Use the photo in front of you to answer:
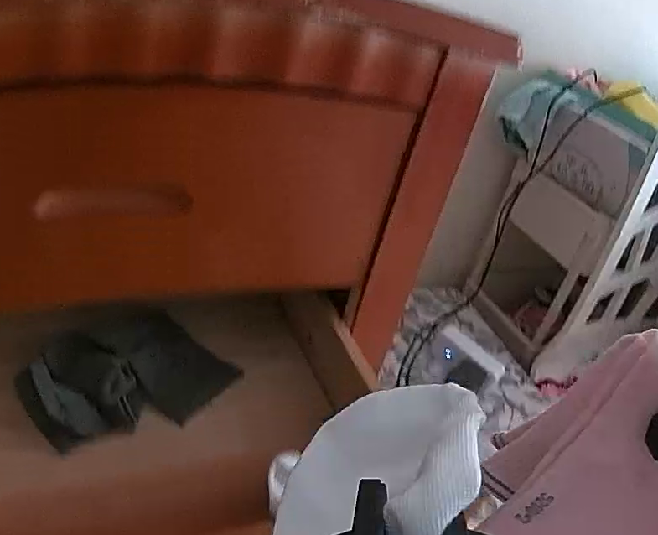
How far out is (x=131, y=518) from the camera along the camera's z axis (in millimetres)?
296

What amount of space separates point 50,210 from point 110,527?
202mm

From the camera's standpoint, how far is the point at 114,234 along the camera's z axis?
302 mm

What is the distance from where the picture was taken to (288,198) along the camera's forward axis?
33.7 centimetres

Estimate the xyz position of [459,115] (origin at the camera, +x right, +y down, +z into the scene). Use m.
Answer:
(0.087, -0.108, 0.340)

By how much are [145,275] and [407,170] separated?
190mm

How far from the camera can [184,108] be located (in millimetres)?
277

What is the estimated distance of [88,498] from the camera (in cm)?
29.9

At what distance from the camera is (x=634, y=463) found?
141 millimetres

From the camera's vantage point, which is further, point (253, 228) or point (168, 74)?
point (253, 228)

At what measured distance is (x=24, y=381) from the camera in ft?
1.16

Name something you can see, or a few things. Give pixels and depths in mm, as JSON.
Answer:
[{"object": "white lattice shelf", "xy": [639, 239], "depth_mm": 707}, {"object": "wooden nightstand", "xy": [111, 121], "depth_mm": 262}, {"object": "pink garment", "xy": [588, 491], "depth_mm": 147}, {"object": "white garment", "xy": [396, 456], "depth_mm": 117}, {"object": "dark grey garment", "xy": [119, 379], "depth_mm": 353}]

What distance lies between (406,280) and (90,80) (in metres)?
0.28

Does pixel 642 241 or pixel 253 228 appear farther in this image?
pixel 642 241

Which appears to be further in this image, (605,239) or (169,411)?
(605,239)

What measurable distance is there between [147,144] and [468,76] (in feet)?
0.68

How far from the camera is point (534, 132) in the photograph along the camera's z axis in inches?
28.73

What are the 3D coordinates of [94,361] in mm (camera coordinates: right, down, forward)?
(-181, 64, 360)
